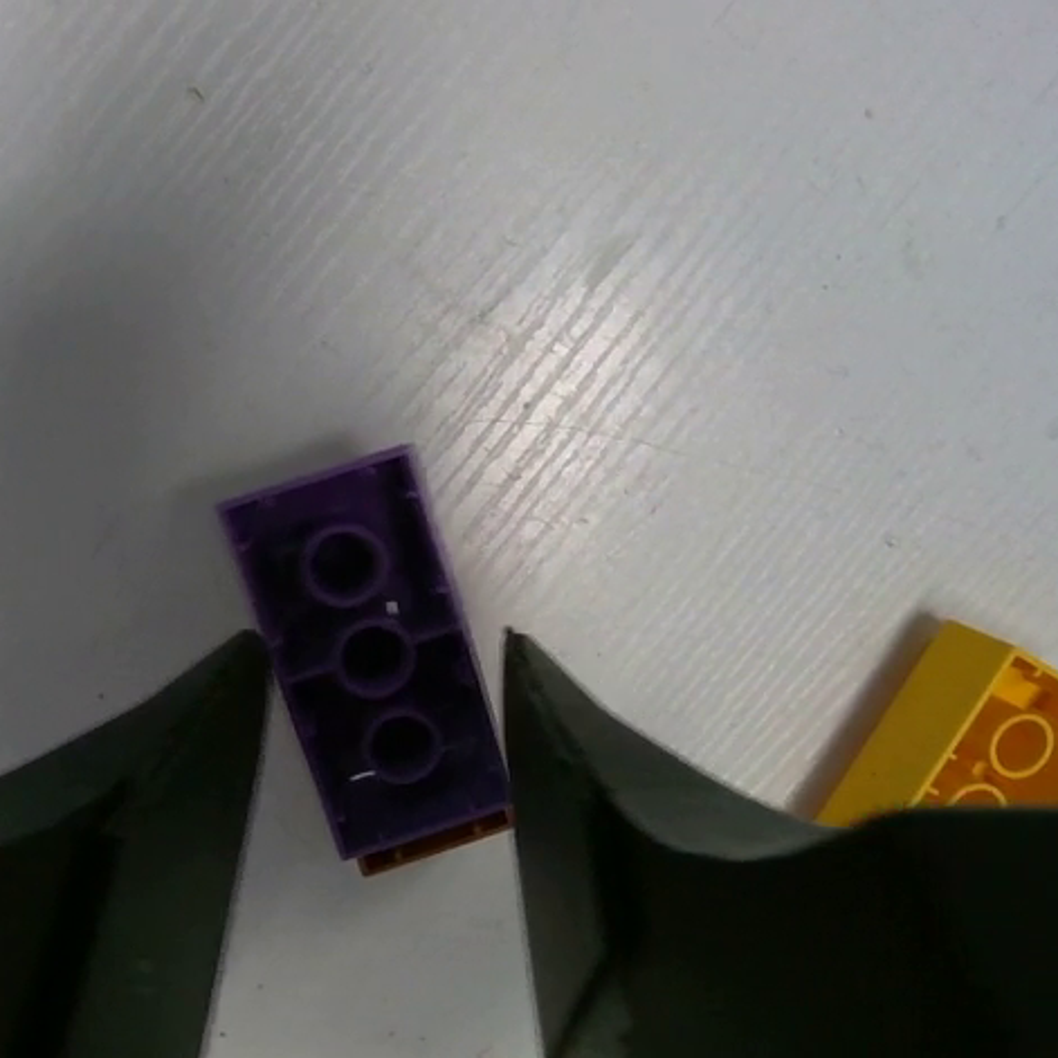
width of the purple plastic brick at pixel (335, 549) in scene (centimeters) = 3
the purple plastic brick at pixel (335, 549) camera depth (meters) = 0.14
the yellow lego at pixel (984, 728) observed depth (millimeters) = 170
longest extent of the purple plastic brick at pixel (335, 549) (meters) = 0.06
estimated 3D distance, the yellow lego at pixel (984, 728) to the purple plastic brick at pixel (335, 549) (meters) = 0.13
